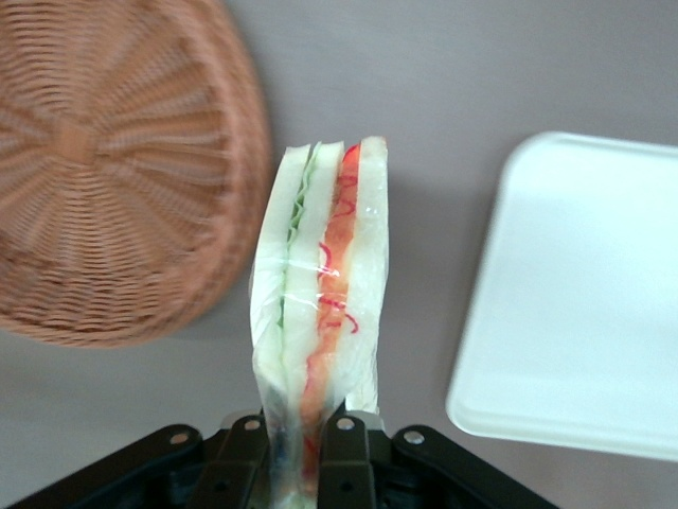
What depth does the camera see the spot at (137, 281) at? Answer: 327 millimeters
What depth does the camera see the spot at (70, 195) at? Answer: 311 millimeters
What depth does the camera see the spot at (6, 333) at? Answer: 371 millimeters
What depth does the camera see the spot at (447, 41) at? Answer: 277 millimeters
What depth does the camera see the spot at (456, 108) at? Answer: 291 millimeters
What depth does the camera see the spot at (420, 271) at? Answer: 334 millimeters
